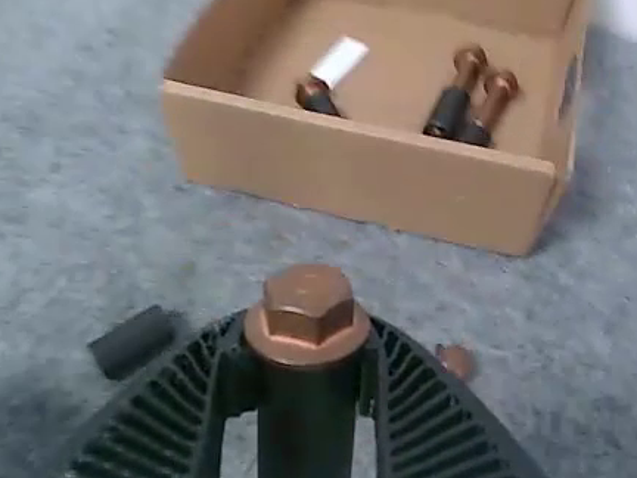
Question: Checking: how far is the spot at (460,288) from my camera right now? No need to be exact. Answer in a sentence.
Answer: From the lens, the spot at (460,288) is about 319 mm away.

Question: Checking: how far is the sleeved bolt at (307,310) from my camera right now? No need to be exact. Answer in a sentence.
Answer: From the lens, the sleeved bolt at (307,310) is about 114 mm away.

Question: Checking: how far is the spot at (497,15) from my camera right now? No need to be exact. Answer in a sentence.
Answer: From the lens, the spot at (497,15) is about 419 mm away.

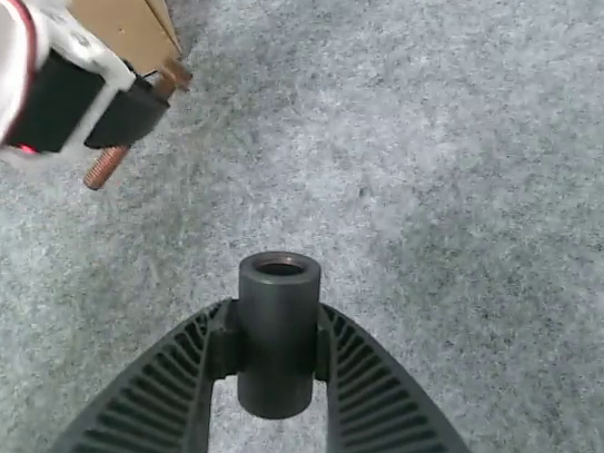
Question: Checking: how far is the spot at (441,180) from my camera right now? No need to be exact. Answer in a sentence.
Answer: From the lens, the spot at (441,180) is about 244 mm away.

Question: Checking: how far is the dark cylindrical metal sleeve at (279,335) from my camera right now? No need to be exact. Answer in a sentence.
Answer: From the lens, the dark cylindrical metal sleeve at (279,335) is about 118 mm away.

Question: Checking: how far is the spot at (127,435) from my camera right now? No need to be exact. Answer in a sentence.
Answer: From the lens, the spot at (127,435) is about 84 mm away.

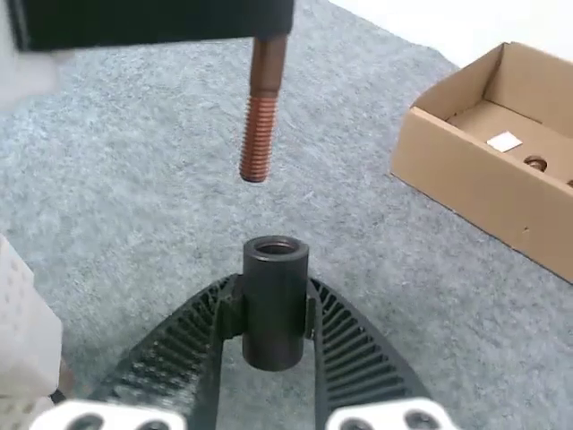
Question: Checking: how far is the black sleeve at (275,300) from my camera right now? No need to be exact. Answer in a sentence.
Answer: From the lens, the black sleeve at (275,300) is about 120 mm away.

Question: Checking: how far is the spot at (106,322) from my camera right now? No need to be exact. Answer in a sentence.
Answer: From the lens, the spot at (106,322) is about 250 mm away.

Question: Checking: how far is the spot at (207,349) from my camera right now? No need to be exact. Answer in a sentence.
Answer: From the lens, the spot at (207,349) is about 96 mm away.

